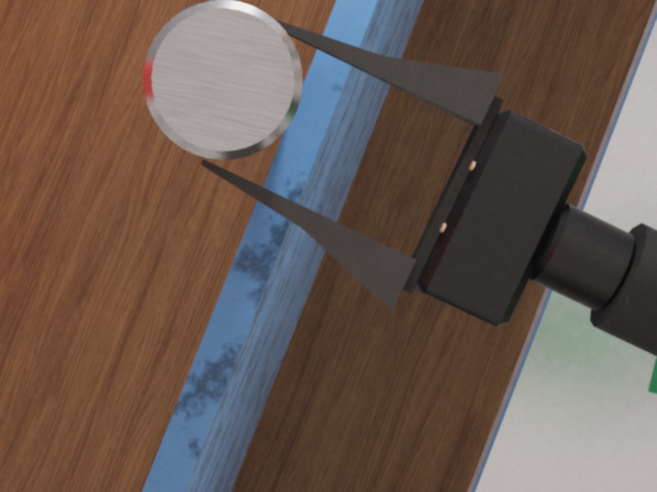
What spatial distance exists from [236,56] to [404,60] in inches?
3.79

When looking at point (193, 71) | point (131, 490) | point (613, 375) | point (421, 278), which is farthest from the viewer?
point (131, 490)

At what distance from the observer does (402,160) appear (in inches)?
71.69

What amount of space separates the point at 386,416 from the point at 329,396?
0.219ft

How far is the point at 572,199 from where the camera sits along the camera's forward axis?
5.965 ft

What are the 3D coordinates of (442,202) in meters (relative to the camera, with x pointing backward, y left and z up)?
(-0.810, -0.057, 0.022)

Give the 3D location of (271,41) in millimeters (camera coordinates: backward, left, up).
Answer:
(-752, 26, 95)

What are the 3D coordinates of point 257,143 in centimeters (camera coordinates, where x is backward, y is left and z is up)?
(-75.5, 3.3, 4.7)

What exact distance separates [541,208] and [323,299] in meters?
1.013

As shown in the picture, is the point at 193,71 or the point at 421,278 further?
the point at 421,278

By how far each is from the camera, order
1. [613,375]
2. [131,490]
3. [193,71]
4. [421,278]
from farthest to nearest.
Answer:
[131,490] > [613,375] > [421,278] > [193,71]

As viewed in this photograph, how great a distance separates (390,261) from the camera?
2.644ft

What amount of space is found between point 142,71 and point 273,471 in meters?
0.470

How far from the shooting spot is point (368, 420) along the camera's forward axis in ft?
5.918

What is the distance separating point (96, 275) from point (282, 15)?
1.178ft

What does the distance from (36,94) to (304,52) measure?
0.304 meters

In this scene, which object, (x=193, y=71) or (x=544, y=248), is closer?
(x=193, y=71)

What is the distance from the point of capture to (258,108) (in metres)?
0.753

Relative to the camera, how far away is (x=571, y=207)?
815mm

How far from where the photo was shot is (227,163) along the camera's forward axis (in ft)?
5.974

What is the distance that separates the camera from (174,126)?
2.464 ft

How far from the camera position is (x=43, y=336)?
181.0 cm
